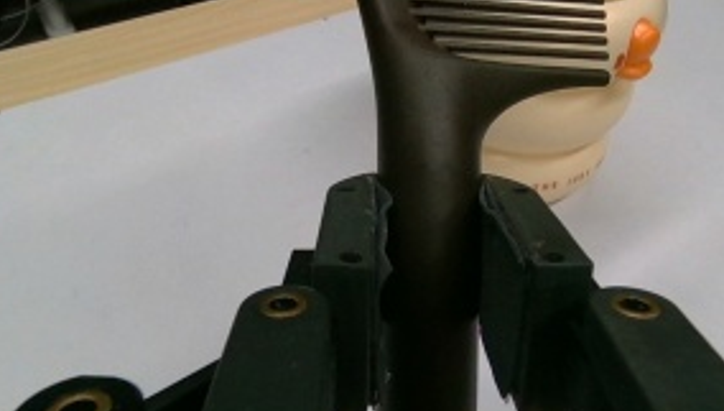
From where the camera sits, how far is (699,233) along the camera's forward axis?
253 mm

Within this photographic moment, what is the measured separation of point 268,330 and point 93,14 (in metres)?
1.82

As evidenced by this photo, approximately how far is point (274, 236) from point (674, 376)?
197mm

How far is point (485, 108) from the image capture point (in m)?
0.10

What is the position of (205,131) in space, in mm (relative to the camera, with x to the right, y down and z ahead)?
(-80, -38, 290)

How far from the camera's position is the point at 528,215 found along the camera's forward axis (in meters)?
0.09

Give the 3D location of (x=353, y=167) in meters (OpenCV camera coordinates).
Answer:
(-0.004, -0.019, 0.275)

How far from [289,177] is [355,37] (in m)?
0.14

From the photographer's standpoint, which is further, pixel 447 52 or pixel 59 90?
pixel 59 90

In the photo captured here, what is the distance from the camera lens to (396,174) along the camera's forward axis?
102 mm

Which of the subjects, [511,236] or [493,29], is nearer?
[511,236]

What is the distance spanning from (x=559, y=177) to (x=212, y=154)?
0.17 meters

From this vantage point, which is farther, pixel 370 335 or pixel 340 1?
pixel 340 1

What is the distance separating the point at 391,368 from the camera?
99mm

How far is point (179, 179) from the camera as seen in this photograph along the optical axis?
0.868ft

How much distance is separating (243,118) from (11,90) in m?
0.15

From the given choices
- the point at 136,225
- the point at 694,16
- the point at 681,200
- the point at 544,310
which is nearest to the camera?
the point at 544,310

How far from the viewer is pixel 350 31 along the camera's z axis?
1.195 ft

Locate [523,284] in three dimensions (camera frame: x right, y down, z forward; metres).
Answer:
(0.023, 0.011, 0.078)

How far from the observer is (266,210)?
0.828 feet

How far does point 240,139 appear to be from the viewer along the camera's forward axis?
287 millimetres

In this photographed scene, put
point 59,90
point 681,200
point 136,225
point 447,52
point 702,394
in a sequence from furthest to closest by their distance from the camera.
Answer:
point 59,90
point 681,200
point 136,225
point 447,52
point 702,394

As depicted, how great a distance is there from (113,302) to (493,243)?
0.17 metres
